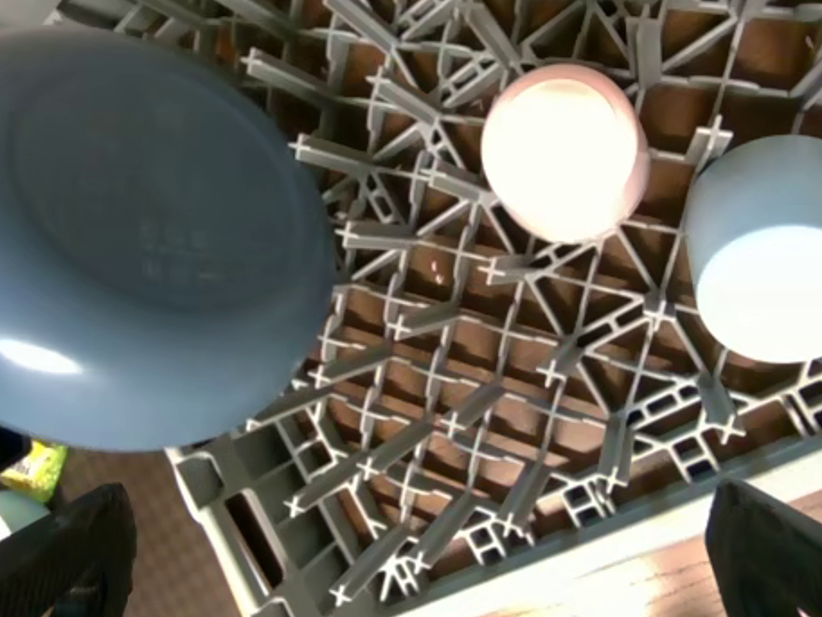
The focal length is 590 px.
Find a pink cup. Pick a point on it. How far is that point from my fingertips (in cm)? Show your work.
Where the fingertips would meet: at (423, 531), depth: about 9.5 cm
Pink cup: at (565, 150), depth: about 21.5 cm
Forward = object depth - fingertip depth = 21.5 - 9.5 = 12.0 cm
Right of the fingertips: about 5.2 cm
Down from the fingertips: about -9.6 cm
Total distance = sqrt(forward^2 + right^2 + down^2) = sqrt(12.0^2 + 5.2^2 + (-9.6)^2) = 16.2 cm
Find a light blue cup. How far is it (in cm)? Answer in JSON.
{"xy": [781, 249], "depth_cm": 20.2}
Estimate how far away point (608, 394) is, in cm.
33.0
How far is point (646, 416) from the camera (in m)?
0.317
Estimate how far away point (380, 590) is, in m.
0.395
